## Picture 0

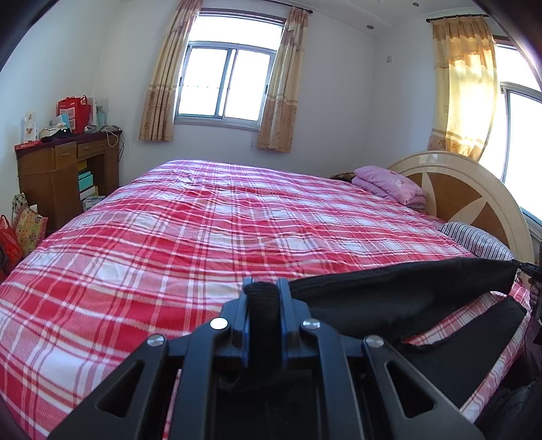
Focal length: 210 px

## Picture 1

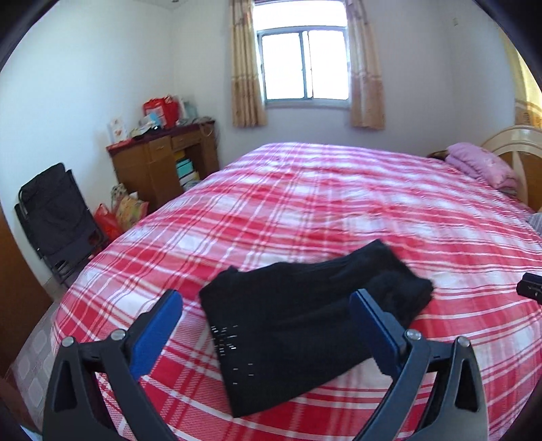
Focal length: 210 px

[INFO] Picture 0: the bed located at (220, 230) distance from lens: 0.44 meters.
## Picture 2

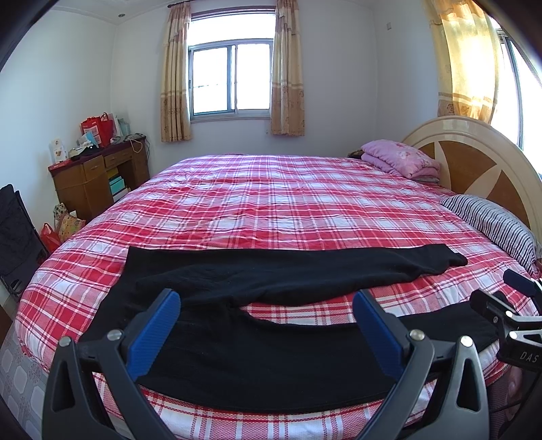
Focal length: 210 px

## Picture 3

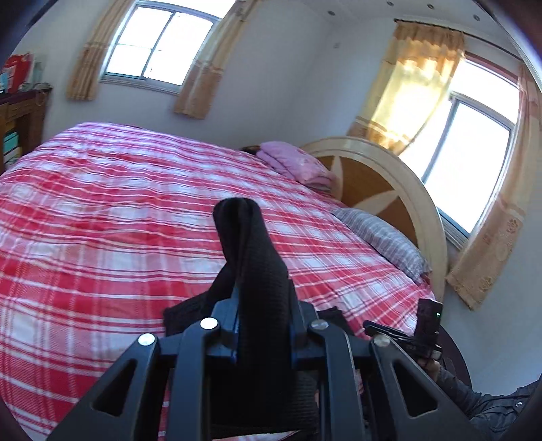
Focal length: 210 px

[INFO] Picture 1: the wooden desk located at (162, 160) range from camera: 1.54 meters.
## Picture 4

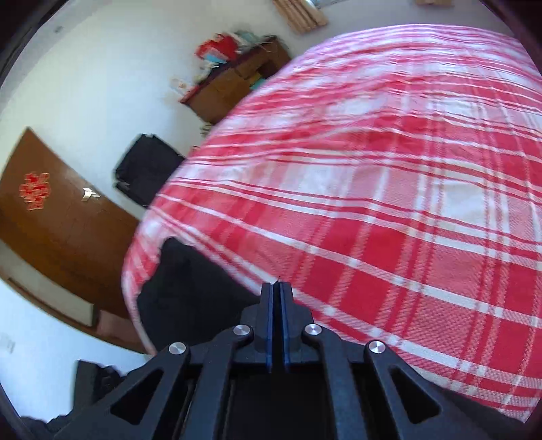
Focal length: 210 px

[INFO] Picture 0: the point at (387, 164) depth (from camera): 1.77 meters.
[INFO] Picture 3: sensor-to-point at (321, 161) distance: 1.69 meters.
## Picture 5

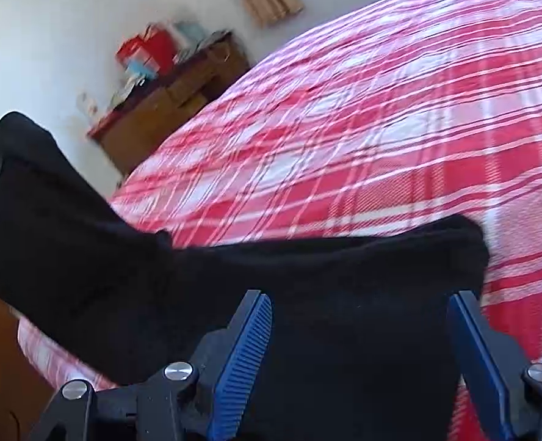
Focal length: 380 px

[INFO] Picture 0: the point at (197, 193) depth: 0.60 meters.
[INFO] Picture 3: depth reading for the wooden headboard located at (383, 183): 1.22 meters.
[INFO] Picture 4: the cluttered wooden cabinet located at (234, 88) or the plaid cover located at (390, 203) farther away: The cluttered wooden cabinet.
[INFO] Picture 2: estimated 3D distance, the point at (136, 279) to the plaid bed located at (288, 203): 0.51 meters.
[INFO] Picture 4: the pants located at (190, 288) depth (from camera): 0.23 meters.
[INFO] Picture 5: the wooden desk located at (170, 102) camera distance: 2.17 meters.
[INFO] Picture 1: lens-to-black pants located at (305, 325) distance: 0.20 meters.
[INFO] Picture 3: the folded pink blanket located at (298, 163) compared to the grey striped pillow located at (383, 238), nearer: The grey striped pillow.
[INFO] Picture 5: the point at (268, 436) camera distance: 0.15 meters.
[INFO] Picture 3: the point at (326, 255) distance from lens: 0.66 meters.
